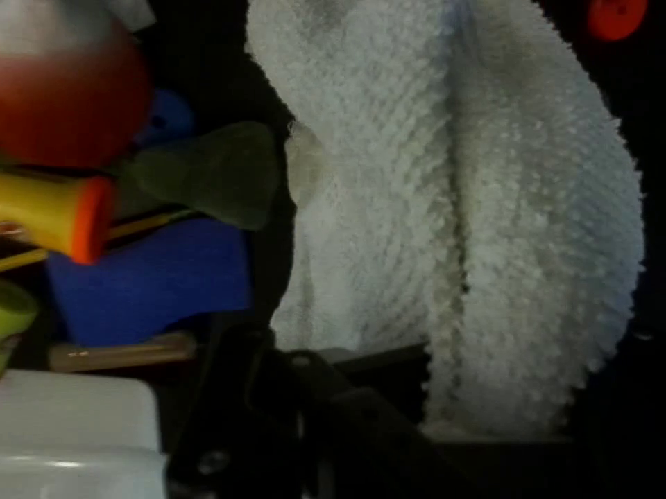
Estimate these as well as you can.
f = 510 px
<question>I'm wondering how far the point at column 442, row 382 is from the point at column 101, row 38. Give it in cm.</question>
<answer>Best guess: 23.9 cm.</answer>
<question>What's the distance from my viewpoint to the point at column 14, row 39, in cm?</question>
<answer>The point at column 14, row 39 sits about 24.3 cm away.</answer>
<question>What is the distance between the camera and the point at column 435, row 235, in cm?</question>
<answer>11.1 cm.</answer>
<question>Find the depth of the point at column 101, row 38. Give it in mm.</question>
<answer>255 mm, roughly.</answer>
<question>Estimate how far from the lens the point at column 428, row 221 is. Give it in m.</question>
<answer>I'd estimate 0.111 m.</answer>
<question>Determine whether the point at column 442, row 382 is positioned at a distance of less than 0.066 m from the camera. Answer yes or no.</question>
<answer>No</answer>
